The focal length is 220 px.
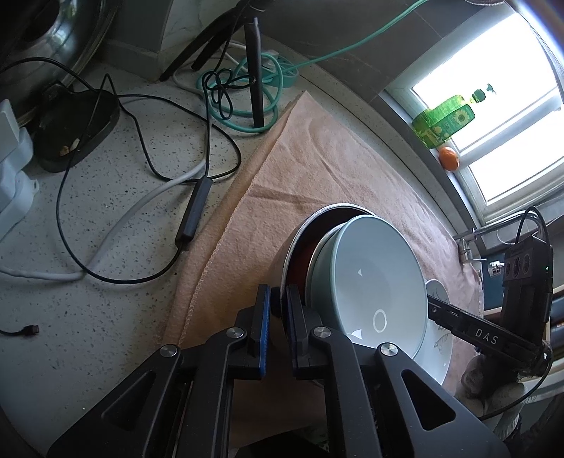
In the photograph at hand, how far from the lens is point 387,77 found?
35.3 cm

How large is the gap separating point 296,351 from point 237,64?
366 millimetres

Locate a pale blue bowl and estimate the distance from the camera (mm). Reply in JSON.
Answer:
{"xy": [374, 282], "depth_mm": 152}

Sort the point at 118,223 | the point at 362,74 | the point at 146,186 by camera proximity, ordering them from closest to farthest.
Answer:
the point at 118,223
the point at 146,186
the point at 362,74

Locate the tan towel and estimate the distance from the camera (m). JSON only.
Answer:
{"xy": [317, 169], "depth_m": 0.260}

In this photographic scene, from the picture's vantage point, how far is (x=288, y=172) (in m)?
0.233

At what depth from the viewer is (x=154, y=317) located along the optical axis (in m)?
0.158

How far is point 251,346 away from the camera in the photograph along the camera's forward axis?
7.4cm

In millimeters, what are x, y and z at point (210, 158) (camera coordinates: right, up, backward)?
(-79, 89, -236)

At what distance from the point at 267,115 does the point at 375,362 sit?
343 millimetres

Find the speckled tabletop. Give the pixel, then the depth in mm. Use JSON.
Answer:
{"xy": [105, 317], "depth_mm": 135}

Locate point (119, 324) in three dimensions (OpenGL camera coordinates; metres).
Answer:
(-0.138, -0.079, -0.139)

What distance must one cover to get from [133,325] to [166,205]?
0.120m

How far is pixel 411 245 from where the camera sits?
1.039 feet

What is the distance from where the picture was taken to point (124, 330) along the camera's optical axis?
140 millimetres

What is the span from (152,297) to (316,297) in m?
0.142

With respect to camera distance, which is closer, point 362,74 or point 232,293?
point 232,293

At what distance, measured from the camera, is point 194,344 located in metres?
0.138

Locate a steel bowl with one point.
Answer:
(294, 254)

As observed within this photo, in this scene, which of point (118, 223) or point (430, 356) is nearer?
point (118, 223)

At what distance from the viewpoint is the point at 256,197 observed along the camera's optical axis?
0.205 metres
